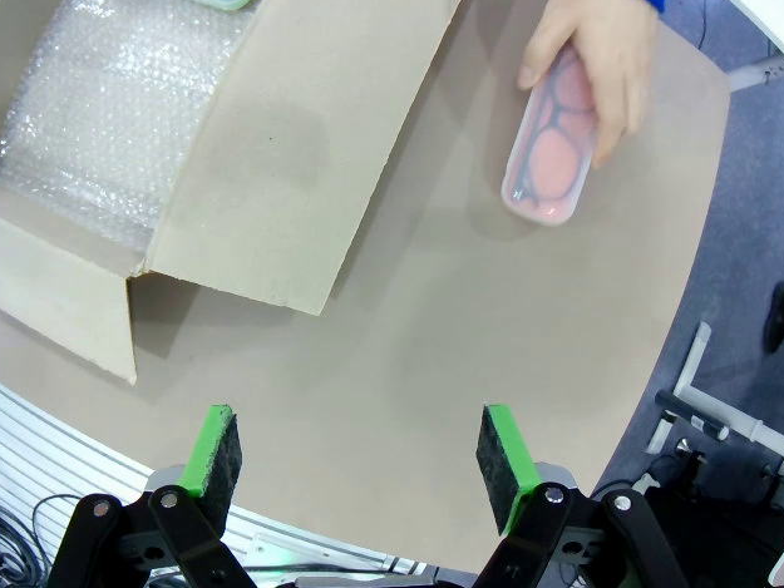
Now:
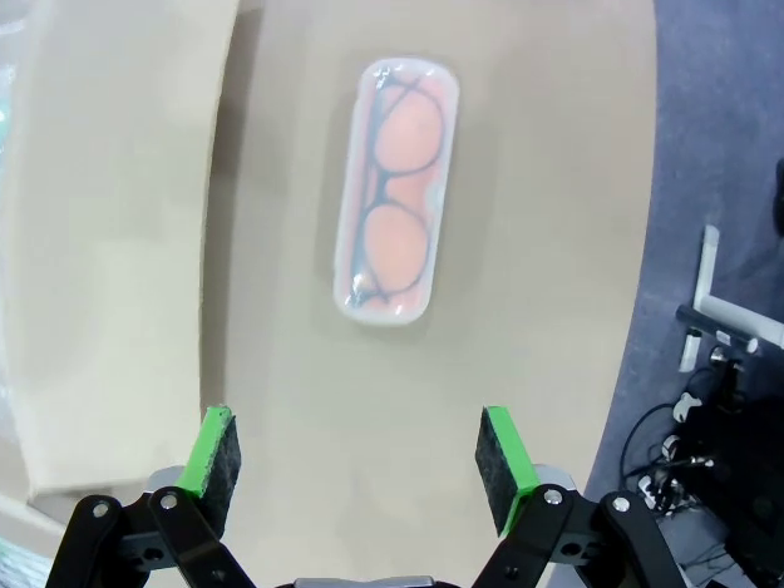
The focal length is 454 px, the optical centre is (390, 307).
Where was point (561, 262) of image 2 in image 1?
[640, 240]
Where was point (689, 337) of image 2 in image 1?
[662, 421]
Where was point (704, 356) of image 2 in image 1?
[671, 443]
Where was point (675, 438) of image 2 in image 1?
hidden
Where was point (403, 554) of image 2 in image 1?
[448, 476]
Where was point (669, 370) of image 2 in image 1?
[636, 448]
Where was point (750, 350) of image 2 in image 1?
[721, 437]
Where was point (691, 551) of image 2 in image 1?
out of view
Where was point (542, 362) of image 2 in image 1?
[612, 315]
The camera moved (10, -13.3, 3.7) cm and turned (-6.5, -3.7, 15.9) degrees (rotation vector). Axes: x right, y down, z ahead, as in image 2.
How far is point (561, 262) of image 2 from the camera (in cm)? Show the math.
Match in image 1: (640, 240)
Lens distortion: too large to triangulate
Depth by eye: about 30.3 cm
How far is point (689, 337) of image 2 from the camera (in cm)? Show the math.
Match in image 1: (662, 421)
Lens distortion: too large to triangulate
Depth by eye: about 120.5 cm
